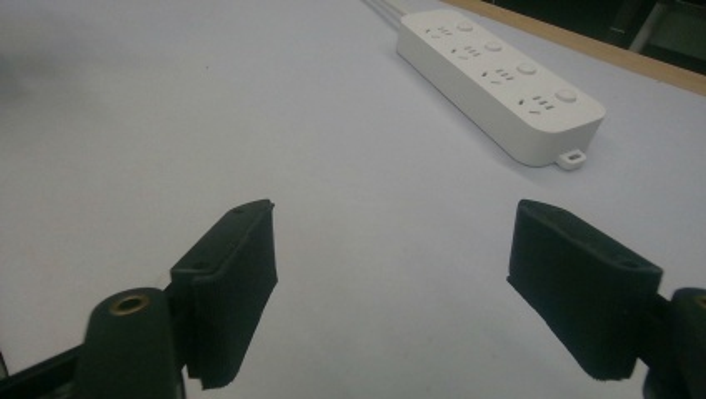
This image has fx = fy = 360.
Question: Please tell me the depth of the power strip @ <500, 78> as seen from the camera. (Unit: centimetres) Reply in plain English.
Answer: The power strip @ <500, 78> sits 27.6 centimetres from the camera.

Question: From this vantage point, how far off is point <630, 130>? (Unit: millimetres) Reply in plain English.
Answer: The depth of point <630, 130> is 290 millimetres.

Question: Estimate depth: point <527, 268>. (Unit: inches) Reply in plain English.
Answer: Point <527, 268> has a depth from the camera of 3.6 inches.

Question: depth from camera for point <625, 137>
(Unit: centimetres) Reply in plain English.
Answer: Looking through the camera, point <625, 137> is about 28.4 centimetres away.

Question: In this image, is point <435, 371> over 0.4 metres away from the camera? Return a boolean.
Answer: false

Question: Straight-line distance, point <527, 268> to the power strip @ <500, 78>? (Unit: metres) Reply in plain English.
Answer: Taking depth into account, point <527, 268> and the power strip @ <500, 78> are 0.225 metres apart.

